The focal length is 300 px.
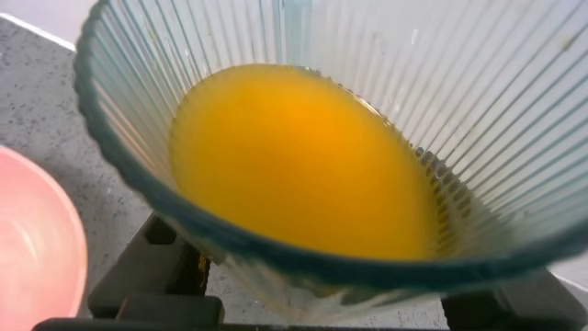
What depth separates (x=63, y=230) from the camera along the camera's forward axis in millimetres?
146

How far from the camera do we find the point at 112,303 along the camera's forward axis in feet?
0.207

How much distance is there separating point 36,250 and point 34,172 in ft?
0.153

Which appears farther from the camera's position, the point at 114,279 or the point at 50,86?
the point at 50,86

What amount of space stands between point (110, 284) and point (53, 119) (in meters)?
0.233

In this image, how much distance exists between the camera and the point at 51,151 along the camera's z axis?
0.221m

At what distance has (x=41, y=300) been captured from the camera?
6.03 inches

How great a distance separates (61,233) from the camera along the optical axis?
0.484ft

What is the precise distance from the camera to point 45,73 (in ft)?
0.822

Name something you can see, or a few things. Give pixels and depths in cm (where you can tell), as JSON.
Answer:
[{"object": "bowl", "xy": [37, 248], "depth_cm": 15.9}, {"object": "liquid", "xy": [303, 156]}, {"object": "cup", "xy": [331, 165]}]

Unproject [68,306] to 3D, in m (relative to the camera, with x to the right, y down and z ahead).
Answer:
(-0.097, 0.059, 0.127)

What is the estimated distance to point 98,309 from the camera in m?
0.063

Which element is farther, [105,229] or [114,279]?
[105,229]

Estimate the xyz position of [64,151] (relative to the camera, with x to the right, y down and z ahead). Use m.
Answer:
(-0.174, -0.013, 0.226)

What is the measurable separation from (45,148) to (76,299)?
5.86 inches

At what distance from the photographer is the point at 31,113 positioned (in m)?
0.228

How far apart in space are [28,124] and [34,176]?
112 mm

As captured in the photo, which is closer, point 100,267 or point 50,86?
point 100,267
